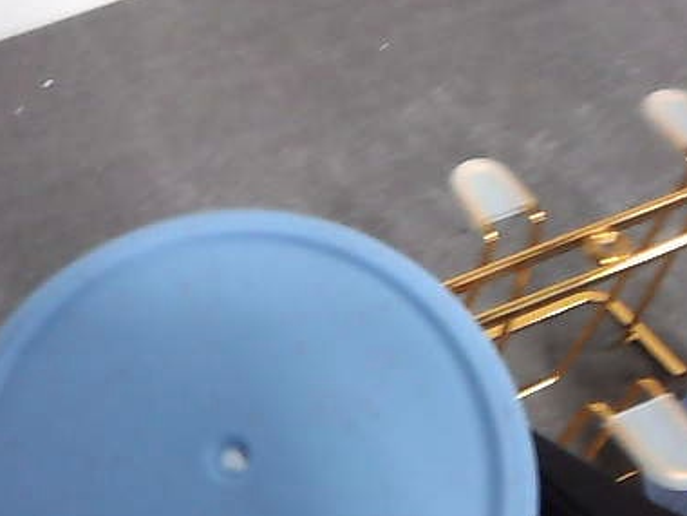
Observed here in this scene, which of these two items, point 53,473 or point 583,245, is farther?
point 583,245

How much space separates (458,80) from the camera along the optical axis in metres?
0.520

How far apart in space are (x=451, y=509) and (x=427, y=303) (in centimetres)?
2.1

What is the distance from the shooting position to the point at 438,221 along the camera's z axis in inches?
17.70

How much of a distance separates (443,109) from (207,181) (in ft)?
0.493

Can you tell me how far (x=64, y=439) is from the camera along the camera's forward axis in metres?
0.079

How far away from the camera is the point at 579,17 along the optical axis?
1.848 ft

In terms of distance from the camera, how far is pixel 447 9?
22.12 inches

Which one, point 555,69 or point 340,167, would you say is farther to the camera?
point 555,69

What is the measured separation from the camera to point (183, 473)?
78 mm

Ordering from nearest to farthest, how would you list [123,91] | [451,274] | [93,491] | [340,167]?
[93,491]
[451,274]
[340,167]
[123,91]

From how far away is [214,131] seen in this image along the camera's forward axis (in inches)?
19.10

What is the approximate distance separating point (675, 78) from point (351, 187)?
221 millimetres

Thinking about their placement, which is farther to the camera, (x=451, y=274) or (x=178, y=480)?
(x=451, y=274)

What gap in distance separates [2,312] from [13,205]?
0.072 metres

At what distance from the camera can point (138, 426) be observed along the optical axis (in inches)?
3.16

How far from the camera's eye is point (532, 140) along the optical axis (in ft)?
1.614

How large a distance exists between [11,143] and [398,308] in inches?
17.26

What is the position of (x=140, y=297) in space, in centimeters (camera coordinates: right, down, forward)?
(-2.2, 0.4, 8.8)

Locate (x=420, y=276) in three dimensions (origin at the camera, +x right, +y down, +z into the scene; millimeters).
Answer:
(8, 2, 91)

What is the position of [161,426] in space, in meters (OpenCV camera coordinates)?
(-0.018, 0.017, 0.080)

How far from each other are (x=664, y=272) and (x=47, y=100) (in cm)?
36.4

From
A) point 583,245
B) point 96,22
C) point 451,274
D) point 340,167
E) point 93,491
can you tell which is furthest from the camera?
point 96,22
